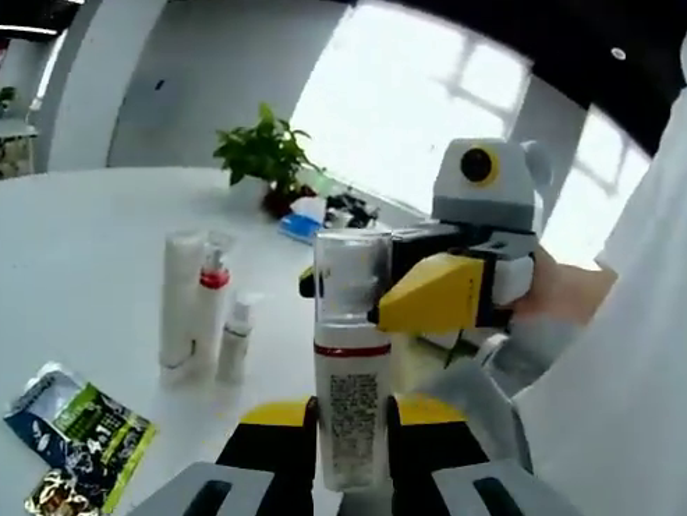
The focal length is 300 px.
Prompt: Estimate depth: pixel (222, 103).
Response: roughly 225.6 cm

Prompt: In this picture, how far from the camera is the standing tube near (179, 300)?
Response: roughly 23.9 cm

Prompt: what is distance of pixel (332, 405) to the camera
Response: roughly 9.7 cm

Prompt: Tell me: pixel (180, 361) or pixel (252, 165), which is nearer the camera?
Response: pixel (180, 361)

